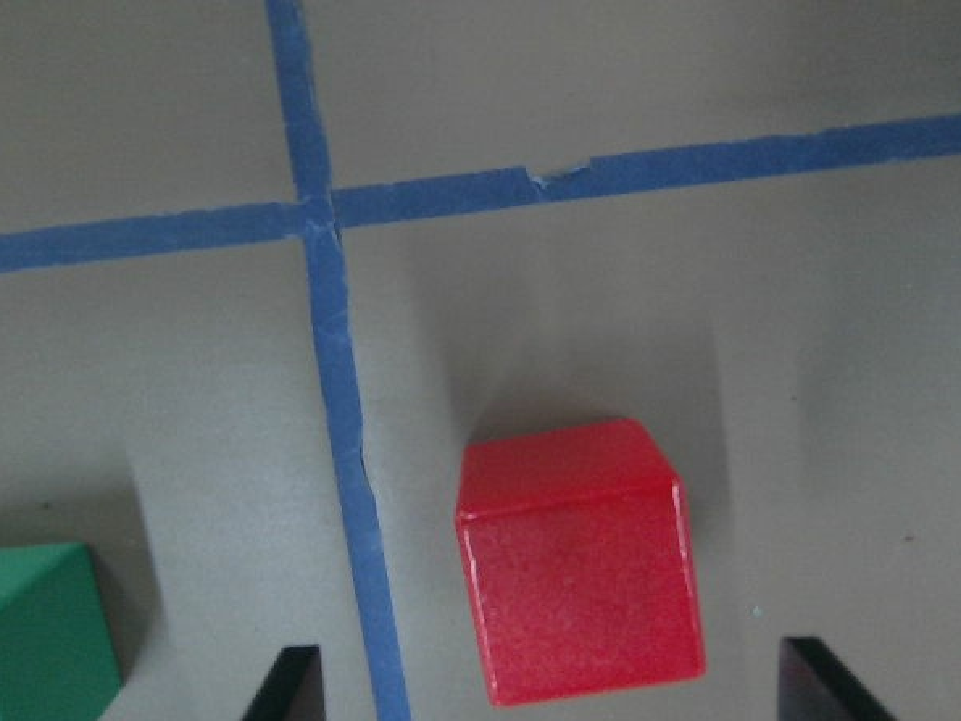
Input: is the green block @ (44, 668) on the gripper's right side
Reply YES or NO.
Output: NO.
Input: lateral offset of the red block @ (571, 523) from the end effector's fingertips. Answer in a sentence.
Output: In the left-right direction, the red block @ (571, 523) is displaced from the claw by 0.2 inches to the right.
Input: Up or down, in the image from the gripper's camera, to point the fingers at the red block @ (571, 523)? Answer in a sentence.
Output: In the gripper's camera frame, the direction toward the red block @ (571, 523) is up.
